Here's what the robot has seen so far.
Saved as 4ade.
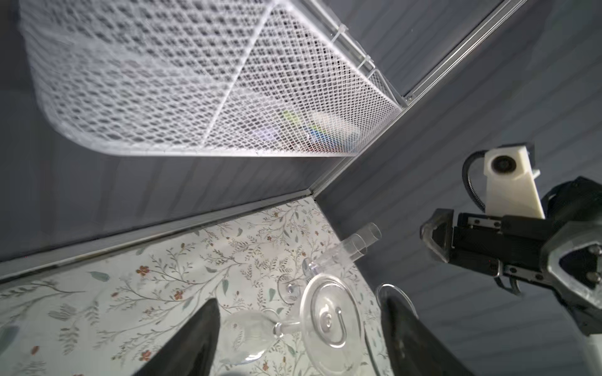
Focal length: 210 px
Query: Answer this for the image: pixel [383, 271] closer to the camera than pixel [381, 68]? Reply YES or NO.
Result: NO
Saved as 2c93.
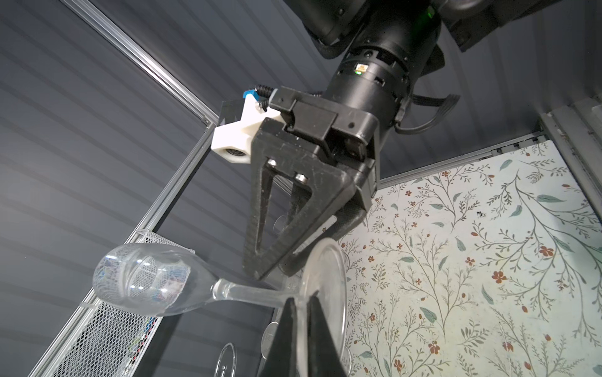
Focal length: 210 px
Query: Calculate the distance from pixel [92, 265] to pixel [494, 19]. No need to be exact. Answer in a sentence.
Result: The estimated distance from pixel [494, 19] to pixel [92, 265] is 68 centimetres.
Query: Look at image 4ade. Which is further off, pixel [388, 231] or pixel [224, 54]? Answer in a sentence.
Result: Between pixel [224, 54] and pixel [388, 231], the one that lies farther from the camera is pixel [388, 231].
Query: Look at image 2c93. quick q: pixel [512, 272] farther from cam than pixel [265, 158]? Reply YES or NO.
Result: YES
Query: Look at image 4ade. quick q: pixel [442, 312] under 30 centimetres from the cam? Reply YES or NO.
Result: NO
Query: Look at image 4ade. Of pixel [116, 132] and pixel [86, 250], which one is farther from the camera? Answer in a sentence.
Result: Given pixel [86, 250] and pixel [116, 132], the farther one from the lens is pixel [86, 250].
